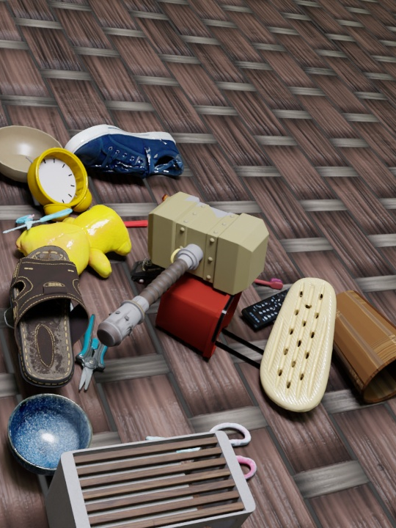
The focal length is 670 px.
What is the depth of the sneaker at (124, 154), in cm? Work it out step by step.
Opposite edges: (65, 145), (182, 160)
Physical size across the view ≈ 24.3 cm
Size in the image = √((182 − 65)² + (160 − 145)²) = 118 px
Depth = focal length × physical size / size in the image = 670 × 24.3 / 118 = 138.0 cm
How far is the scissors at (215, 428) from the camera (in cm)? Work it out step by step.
Opposite edges: (147, 436), (252, 477)
Physical size across the view ≈ 17.1 cm
Size in the image = √((252 − 147)² + (477 − 436)²) = 113 px
Depth = focal length × physical size / size in the image = 670 × 17.1 / 113 = 101.4 cm
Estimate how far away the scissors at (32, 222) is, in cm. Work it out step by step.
Opposite edges: (3, 231), (70, 213)
Physical size across the view ≈ 12.2 cm
Size in the image = √((70 − 3)² + (231 − 213)²) = 69 px
Depth = focal length × physical size / size in the image = 670 × 12.2 / 69 = 118.5 cm
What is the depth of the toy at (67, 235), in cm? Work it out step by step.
Opposite edges: (22, 254), (122, 219)
Physical size across the view ≈ 18.5 cm
Size in the image = √((122 − 22)² + (254 − 219)²) = 106 px
Depth = focal length × physical size / size in the image = 670 × 18.5 / 106 = 116.9 cm
